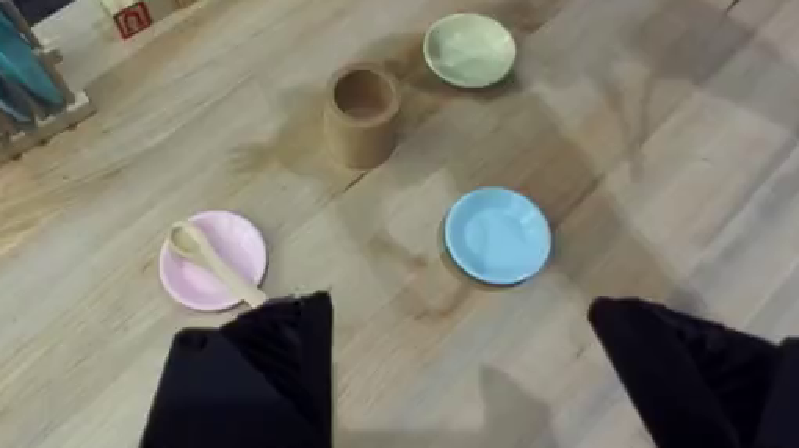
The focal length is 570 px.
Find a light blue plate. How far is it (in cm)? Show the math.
Position in the image: (497, 223)
Edge pixels: (445, 236), (550, 236)
Span in pixels = 550 - 445 = 105 px
Physical span ≈ 7.9 cm
Distance from the camera = focal length · physical span / span in pixels = 570 · 7.9 / 105 = 42.9 cm
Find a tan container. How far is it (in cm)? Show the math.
Position in the image: (364, 94)
Edge pixels: (355, 168), (367, 64)
Span in pixels = √((367 - 355)² + (168 - 64)²) = 105 px
Physical span ≈ 7.8 cm
Distance from the camera = focal length · physical span / span in pixels = 570 · 7.8 / 105 = 42.3 cm
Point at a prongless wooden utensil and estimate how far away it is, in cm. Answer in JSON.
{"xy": [187, 238], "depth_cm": 42.4}
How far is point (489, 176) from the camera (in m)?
0.460
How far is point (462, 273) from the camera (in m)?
0.430
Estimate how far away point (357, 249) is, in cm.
43.7
